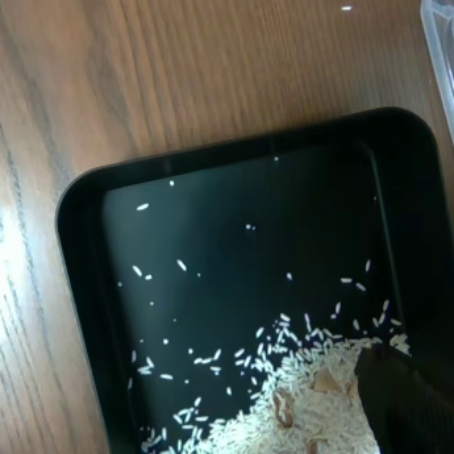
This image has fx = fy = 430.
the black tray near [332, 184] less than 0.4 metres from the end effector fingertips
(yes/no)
yes
